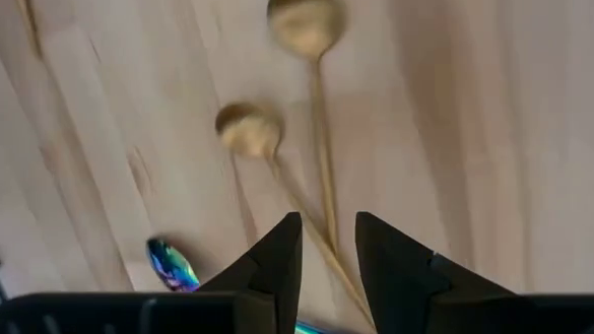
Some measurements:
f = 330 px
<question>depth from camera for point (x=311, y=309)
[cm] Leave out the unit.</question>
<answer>23.7</answer>
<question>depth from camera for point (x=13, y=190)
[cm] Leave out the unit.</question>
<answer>30.7</answer>
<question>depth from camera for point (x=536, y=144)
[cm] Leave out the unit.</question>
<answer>16.2</answer>
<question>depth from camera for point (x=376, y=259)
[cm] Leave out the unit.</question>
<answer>8.6</answer>
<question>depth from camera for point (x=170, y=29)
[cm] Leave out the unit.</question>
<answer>20.7</answer>
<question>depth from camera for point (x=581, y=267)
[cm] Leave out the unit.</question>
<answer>17.2</answer>
